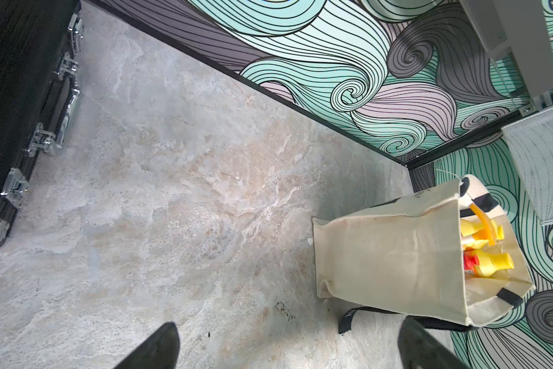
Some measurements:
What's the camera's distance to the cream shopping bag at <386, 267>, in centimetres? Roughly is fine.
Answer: approximately 33cm
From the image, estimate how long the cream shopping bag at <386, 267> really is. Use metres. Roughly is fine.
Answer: approximately 0.42m
